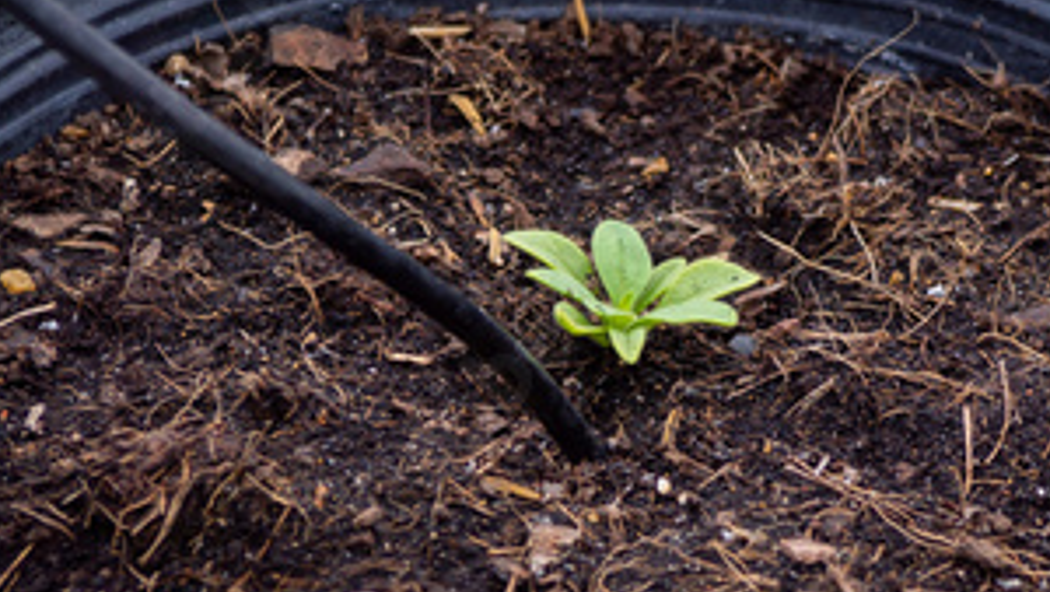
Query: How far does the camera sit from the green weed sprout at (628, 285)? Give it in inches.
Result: 24.1 in
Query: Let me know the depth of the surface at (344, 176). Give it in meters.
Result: 0.654 m
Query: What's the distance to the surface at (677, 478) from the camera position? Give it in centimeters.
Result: 59.5 cm
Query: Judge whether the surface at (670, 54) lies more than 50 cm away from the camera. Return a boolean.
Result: true
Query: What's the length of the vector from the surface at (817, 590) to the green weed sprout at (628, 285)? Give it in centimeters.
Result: 9.0 cm
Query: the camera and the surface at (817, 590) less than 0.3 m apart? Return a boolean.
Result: false
